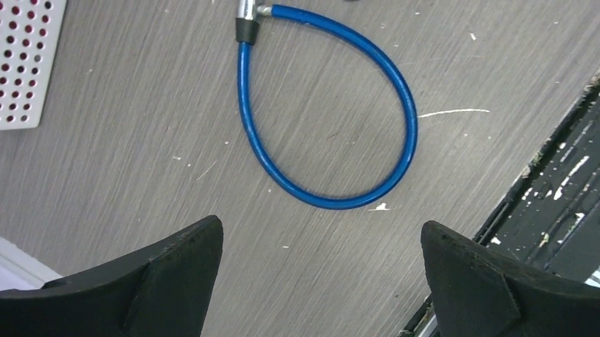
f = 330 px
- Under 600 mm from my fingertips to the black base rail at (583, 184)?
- yes
